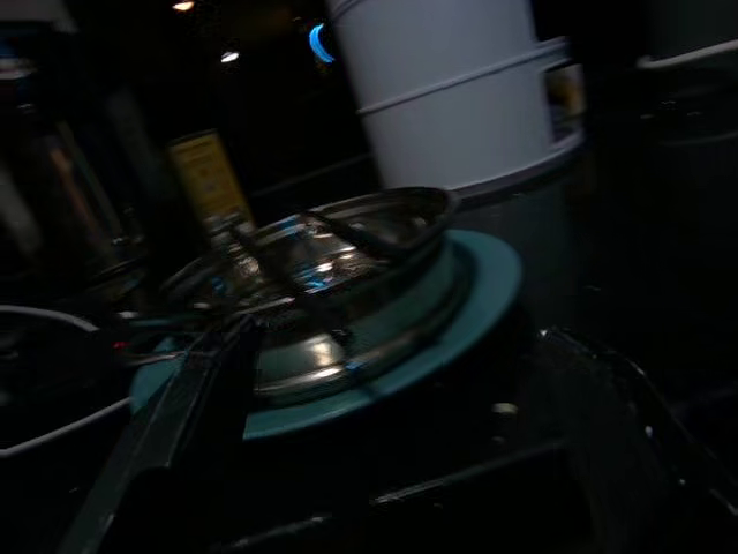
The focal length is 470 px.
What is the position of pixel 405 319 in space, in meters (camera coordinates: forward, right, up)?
(0.206, 0.015, -0.020)

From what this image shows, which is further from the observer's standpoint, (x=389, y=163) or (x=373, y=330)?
(x=389, y=163)

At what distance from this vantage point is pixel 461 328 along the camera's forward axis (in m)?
0.20

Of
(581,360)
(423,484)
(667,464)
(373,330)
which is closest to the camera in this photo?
(667,464)

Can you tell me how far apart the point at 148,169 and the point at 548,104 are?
43.8 cm

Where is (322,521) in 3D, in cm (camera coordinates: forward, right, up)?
(15.2, -1.6, -8.1)

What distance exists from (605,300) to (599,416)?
0.496 ft

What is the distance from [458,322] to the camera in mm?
206

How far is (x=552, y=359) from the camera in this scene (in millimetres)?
105

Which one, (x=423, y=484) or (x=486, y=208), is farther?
(x=486, y=208)

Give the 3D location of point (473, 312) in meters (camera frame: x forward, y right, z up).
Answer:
(0.210, 0.046, -0.017)

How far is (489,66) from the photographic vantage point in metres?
0.45

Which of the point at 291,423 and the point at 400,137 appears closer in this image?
the point at 291,423

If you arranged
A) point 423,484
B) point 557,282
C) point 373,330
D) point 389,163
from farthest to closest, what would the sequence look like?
1. point 389,163
2. point 557,282
3. point 373,330
4. point 423,484

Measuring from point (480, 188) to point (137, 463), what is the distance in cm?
46.3

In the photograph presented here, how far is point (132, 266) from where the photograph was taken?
502 mm

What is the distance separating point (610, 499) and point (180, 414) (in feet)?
0.24

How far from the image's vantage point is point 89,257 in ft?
1.63

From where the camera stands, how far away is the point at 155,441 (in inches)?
2.71

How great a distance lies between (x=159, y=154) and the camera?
553mm

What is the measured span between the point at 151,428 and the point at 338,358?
0.418 ft

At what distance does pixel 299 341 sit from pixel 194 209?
44.7 cm

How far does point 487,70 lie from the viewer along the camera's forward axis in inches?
17.85
